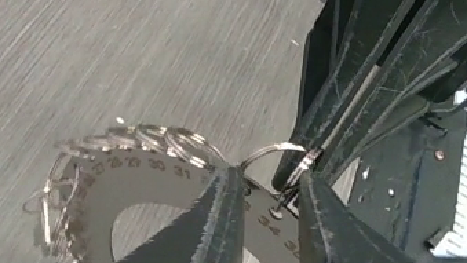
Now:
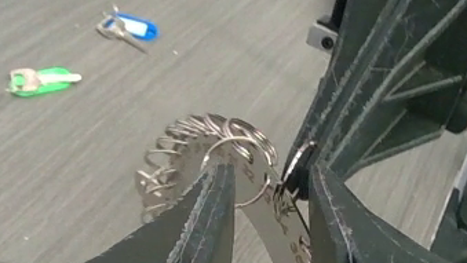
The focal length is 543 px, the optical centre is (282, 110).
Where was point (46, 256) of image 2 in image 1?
[1, 177]
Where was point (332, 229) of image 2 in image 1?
on the gripper
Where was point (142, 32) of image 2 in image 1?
out of view
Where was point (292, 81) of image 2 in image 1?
out of view
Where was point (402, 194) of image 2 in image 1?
hidden
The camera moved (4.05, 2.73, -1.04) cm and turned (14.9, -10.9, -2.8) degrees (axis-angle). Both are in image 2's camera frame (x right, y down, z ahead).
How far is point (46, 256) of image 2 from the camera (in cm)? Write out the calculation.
Match in image 1: (1, 177)
Lens distortion: small
Corrected for the turn = (1, 177) rotated by (-14.9, 10.9, 2.8) degrees = (103, 306)
Shift in x = 103 − 46 = 57 px
Pixels from centre = 103 − 282 = -179 px
Depth = (focal length × move right − pixels from centre × move ahead) ÷ shift = (543 × 4.05 − (-179) × (-1.04)) ÷ 57 = (2199.15 − 186.16) ÷ 57 = 2012.99 ÷ 57 = 35.3 cm
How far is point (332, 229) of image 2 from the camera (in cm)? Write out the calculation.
Match in image 1: it moves with the camera, so can't triangulate
Depth ≈ 9.6 cm
